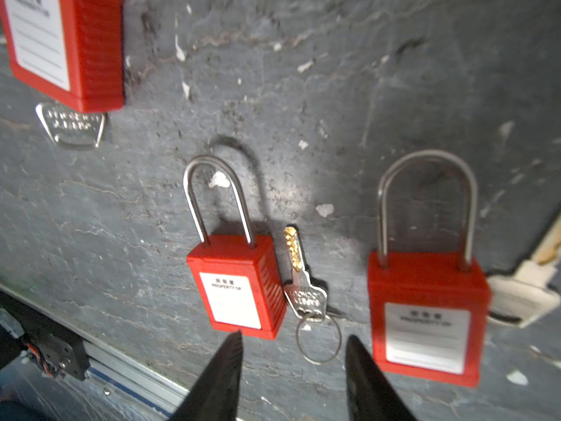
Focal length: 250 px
If you rotated the image a half turn, which side of the bare steel shackle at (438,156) would the key at (525,298) be on, right or left?
left
If you trim the photo inward from its left edge, which gets cut off first, the key at (525,298) or the bare steel shackle?
the bare steel shackle
Which side should I shove the red padlock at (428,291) from, left or right, so it slides out of the frame across the closer side edge?
left
